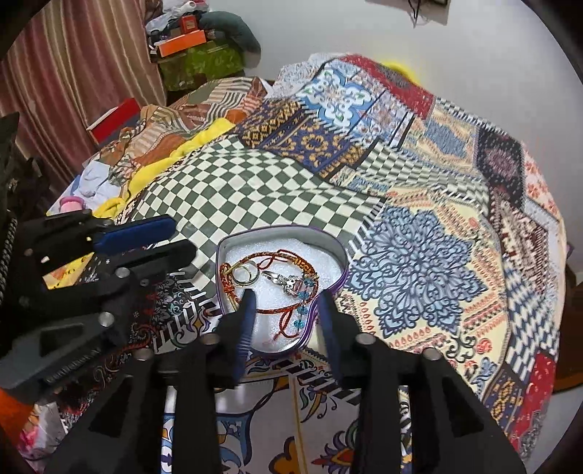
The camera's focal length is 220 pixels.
Who is nearer to the camera, pixel (427,114) or pixel (182,187)?
[A] pixel (427,114)
[B] pixel (182,187)
B

depth of pixel (153,279)
[A] 10.6 centimeters
[B] 4.9 centimeters
[C] 1.1 centimeters
[D] 2.3 centimeters
A

Say the depth of pixel (277,327).
[A] 44.7 centimeters
[B] 14.5 centimeters
[C] 25.4 centimeters
B

